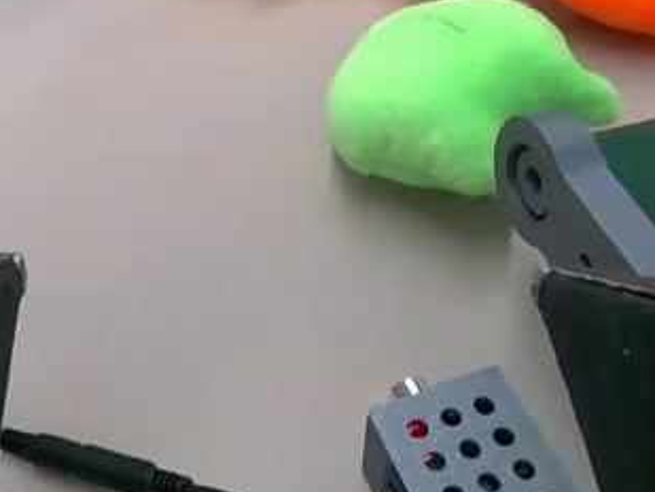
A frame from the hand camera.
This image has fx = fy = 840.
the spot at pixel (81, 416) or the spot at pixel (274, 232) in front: the spot at pixel (81, 416)
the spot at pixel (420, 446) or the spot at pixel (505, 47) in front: the spot at pixel (420, 446)
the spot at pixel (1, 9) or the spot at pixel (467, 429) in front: the spot at pixel (467, 429)
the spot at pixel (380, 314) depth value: 28.5 cm
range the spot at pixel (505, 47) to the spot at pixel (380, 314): 10.4 cm
